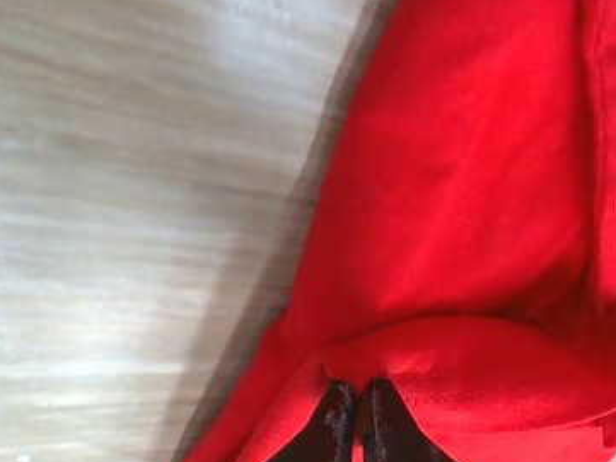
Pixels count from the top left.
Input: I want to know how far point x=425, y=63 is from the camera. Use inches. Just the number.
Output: 4.9
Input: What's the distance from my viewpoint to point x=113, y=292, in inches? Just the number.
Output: 5.8
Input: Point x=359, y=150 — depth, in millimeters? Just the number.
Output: 137
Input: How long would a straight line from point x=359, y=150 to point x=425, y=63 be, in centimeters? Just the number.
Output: 2.2
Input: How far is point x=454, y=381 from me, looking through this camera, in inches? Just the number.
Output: 6.5
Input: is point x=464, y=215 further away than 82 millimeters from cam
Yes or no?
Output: yes
